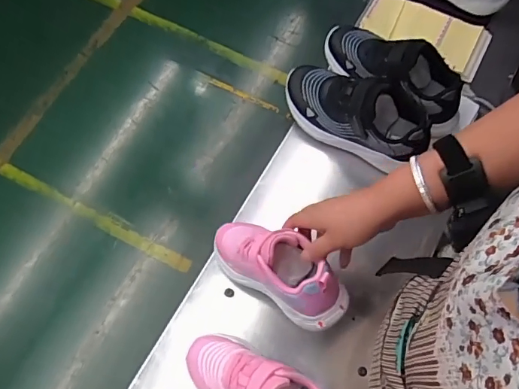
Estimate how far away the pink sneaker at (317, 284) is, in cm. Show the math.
Opposite edges: (222, 225), (346, 311)
Real span across the view ≈ 17.7 cm
Apparent span = √((346 - 222)² + (311 - 225)²) = 151 px
Focal length ≈ 450 px
Distance = focal length · real span / apparent span = 450 · 17.7 / 151 = 52.7 cm
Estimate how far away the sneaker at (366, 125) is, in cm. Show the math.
Opposite edges: (287, 78), (428, 146)
Real span across the view ≈ 22.3 cm
Apparent span = √((428 - 287)² + (146 - 78)²) = 157 px
Distance = focal length · real span / apparent span = 450 · 22.3 / 157 = 63.9 cm
